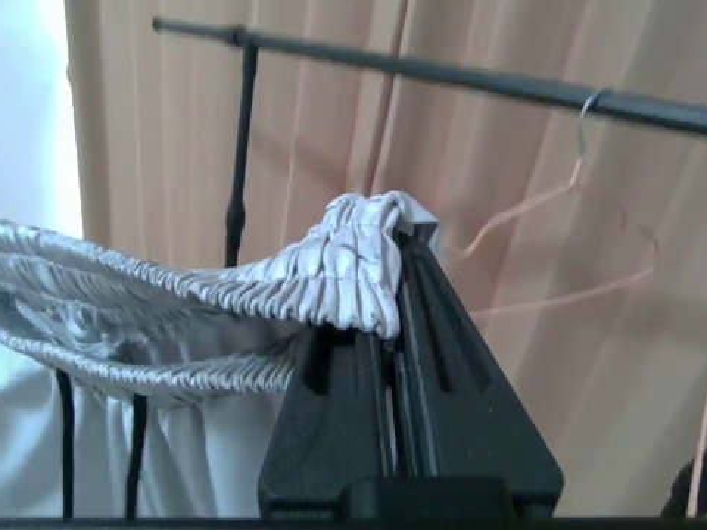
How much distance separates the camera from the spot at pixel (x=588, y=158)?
70.0 cm
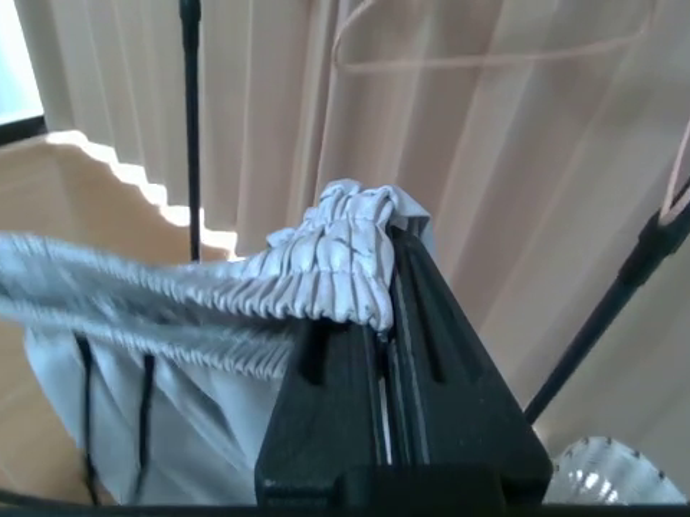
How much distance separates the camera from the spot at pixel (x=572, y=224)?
81.8 cm
